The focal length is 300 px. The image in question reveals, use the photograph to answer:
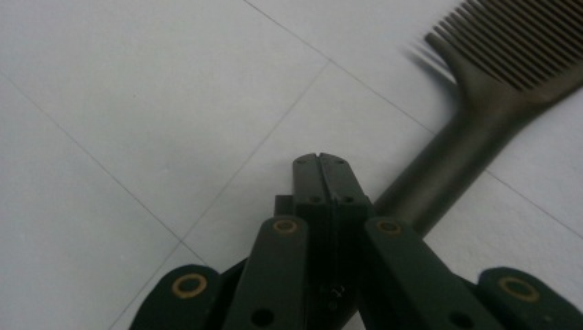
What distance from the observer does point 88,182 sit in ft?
0.411

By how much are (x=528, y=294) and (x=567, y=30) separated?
102 mm

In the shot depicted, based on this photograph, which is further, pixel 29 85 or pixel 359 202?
pixel 29 85

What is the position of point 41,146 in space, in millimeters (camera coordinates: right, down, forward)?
(-109, -8, 130)

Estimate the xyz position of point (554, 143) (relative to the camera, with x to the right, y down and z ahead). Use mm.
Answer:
(94, -7, 105)

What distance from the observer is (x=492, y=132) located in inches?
3.90

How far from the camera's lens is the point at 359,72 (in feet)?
0.382

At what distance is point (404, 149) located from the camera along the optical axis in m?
0.111

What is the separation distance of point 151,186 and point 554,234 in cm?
15.0

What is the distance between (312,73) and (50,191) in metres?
0.122

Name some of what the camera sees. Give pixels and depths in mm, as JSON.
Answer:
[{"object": "dark comb", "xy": [481, 88], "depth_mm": 101}]

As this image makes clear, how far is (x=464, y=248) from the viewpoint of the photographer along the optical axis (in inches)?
4.15

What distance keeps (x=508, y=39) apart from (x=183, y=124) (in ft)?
0.411

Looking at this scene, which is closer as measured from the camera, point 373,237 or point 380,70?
point 373,237

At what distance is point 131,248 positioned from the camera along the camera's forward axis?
0.120 metres

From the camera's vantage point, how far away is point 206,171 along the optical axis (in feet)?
0.393

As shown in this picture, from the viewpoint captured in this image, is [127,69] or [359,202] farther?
[127,69]

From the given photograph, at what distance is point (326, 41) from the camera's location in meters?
0.119
